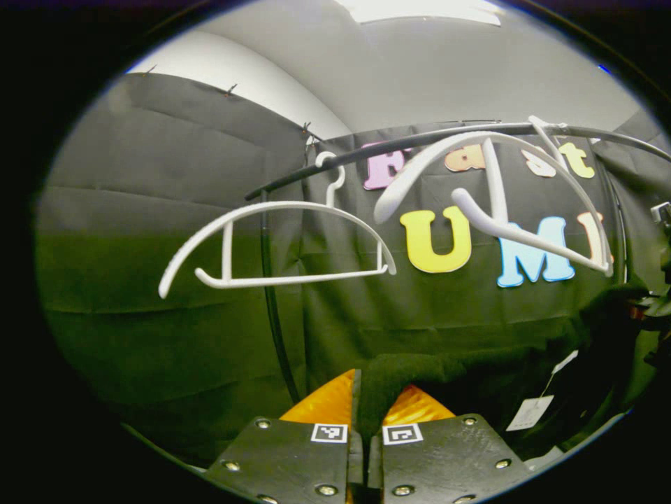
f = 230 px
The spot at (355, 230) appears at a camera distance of 105.2 centimeters.
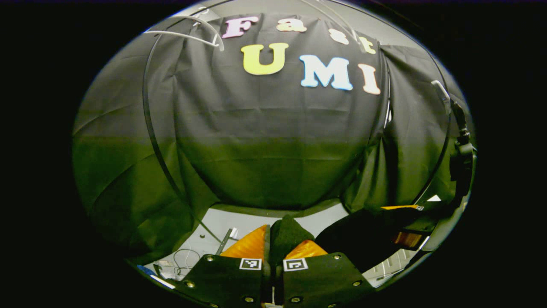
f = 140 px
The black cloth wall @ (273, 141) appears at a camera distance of 80.9 centimeters.
